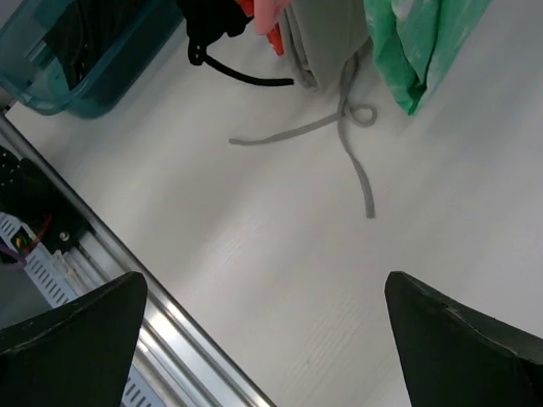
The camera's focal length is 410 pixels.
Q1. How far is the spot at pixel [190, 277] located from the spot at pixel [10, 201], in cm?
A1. 26.8 cm

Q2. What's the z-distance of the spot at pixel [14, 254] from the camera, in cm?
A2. 61.7 cm

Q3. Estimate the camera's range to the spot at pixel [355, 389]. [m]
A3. 0.413 m

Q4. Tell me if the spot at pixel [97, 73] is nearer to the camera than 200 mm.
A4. nope

